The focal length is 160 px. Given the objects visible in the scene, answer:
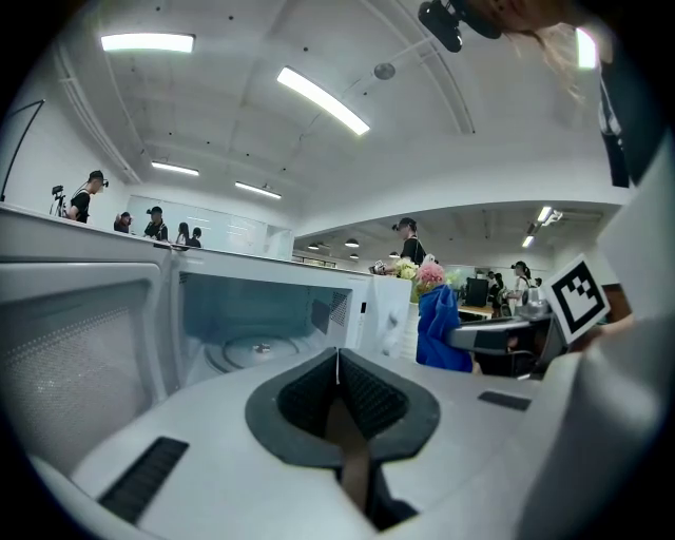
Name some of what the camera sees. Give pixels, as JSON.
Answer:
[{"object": "glass turntable plate", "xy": [252, 347]}]

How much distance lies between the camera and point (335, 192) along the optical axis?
387.8 cm

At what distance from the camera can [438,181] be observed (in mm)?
2065

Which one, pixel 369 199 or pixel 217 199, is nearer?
pixel 369 199

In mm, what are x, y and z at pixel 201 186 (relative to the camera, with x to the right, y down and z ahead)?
(-3800, -2360, 3360)

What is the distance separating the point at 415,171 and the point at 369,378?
10.380 ft

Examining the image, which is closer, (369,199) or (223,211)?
(369,199)

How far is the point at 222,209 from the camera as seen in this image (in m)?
3.858

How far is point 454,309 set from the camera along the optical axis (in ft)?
0.540

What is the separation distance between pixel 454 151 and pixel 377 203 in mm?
1636

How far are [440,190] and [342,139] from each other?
2.206 metres

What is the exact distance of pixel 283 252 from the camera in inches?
214.74

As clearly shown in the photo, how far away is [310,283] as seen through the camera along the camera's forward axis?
10.18 inches

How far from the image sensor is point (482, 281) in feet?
7.292

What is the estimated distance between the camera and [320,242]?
17.659 ft

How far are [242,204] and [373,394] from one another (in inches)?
216.61

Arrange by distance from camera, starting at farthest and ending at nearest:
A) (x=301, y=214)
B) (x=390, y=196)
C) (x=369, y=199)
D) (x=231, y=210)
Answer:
(x=301, y=214), (x=231, y=210), (x=369, y=199), (x=390, y=196)

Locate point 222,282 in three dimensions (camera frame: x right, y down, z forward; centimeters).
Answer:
(-33.4, 3.5, 40.2)
